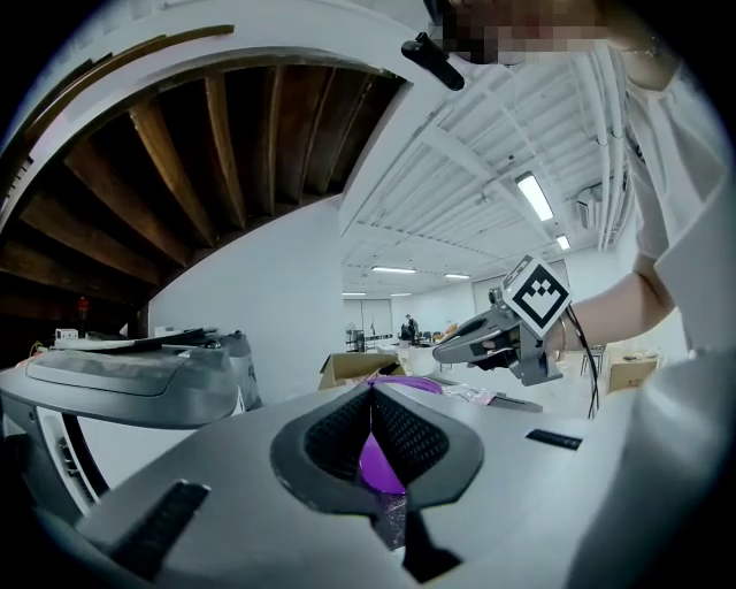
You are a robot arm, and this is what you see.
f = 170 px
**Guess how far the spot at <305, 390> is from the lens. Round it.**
About 111 centimeters

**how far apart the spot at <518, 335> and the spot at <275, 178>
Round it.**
About 165 centimeters

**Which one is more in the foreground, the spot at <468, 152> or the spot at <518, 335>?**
The spot at <518, 335>

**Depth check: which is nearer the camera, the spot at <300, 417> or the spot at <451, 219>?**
The spot at <300, 417>

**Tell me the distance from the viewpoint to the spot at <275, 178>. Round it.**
About 112 centimeters

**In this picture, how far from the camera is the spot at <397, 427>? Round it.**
About 8 centimeters

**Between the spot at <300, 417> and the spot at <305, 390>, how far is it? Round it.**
About 129 centimeters

